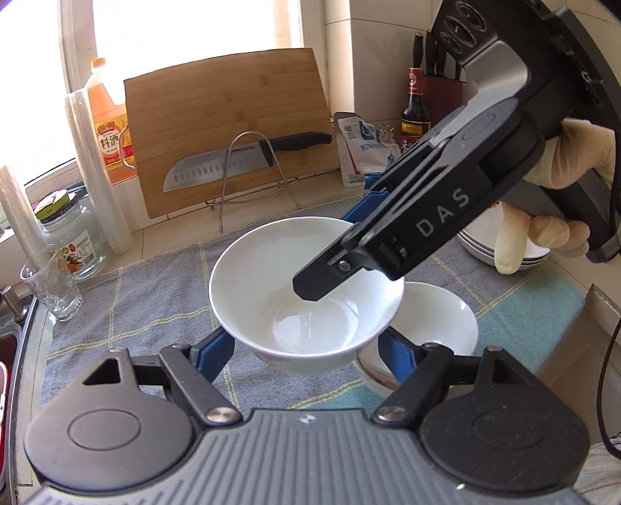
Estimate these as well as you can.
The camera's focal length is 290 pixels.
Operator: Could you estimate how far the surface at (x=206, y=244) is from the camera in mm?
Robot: About 447 mm
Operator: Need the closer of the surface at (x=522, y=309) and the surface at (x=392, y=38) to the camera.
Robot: The surface at (x=522, y=309)
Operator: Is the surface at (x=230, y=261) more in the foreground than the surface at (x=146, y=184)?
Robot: Yes
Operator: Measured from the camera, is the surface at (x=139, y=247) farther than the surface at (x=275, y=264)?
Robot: Yes
